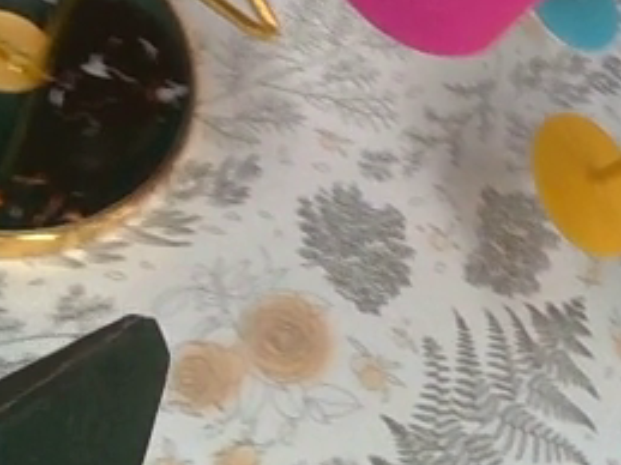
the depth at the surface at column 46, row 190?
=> 36.4 cm
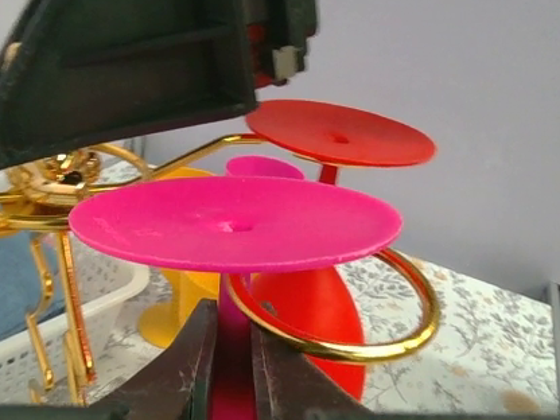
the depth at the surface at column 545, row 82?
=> 71.1 cm
